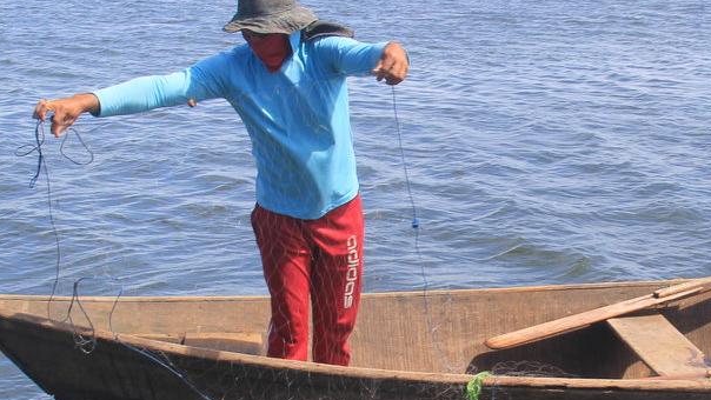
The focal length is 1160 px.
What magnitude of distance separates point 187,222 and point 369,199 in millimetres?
2009

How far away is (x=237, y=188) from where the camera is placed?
12.1m

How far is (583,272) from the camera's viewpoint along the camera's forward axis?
941 centimetres

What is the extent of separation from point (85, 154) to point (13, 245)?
3.61m

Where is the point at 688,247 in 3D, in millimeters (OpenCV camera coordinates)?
(2908, 411, 9881)

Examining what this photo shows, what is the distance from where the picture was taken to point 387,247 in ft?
33.5

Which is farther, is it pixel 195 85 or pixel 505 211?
pixel 505 211

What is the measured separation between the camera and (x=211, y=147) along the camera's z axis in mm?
14127

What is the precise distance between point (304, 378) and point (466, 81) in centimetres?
1424

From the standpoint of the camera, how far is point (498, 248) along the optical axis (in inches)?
396

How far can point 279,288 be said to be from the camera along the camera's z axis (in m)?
5.11

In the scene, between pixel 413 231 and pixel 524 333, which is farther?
pixel 413 231

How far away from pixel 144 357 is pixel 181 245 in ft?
16.6

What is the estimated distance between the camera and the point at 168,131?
15.1m

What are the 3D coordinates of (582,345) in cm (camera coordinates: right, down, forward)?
(126, 81, 632)

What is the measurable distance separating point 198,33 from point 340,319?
2211 cm

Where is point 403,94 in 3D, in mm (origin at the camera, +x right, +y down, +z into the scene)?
(746, -1620, 17967)

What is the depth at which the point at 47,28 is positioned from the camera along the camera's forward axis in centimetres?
2674

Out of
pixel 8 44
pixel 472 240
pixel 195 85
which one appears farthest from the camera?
pixel 8 44

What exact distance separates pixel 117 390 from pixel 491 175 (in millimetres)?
7661

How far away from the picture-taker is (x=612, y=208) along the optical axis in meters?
11.1

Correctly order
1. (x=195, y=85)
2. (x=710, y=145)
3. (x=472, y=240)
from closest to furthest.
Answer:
1. (x=195, y=85)
2. (x=472, y=240)
3. (x=710, y=145)

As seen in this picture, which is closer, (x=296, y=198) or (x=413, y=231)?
(x=296, y=198)
